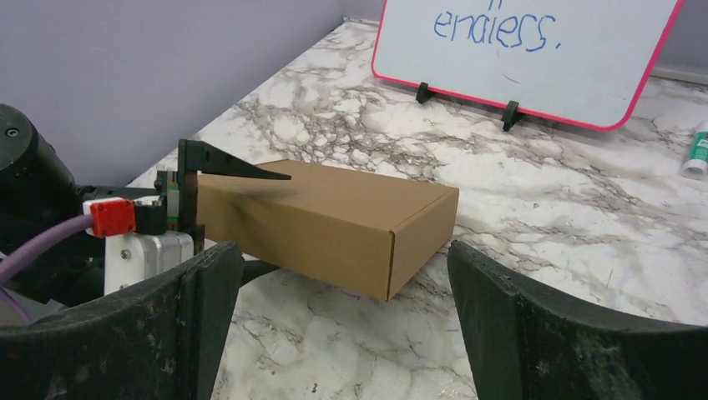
The gap between the jaw tips and the box @ (347, 227) is about 143 mm.
